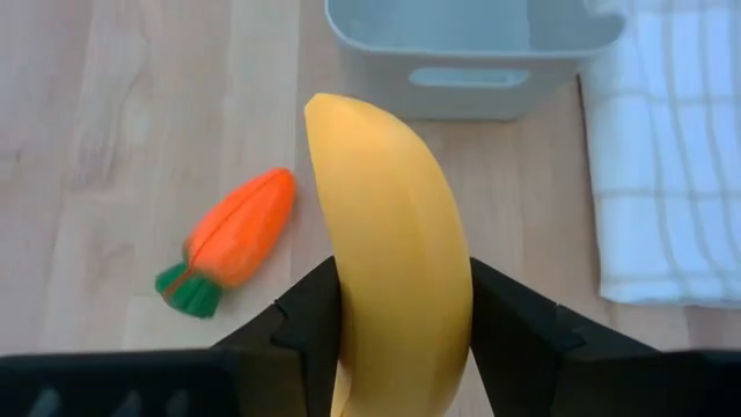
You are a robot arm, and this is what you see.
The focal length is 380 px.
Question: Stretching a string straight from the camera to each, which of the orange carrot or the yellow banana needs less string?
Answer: The yellow banana

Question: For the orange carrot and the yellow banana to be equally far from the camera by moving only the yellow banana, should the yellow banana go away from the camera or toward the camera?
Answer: Away from the camera

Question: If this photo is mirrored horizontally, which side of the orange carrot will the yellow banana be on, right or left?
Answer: Left

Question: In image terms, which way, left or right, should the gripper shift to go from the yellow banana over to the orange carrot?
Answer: Left

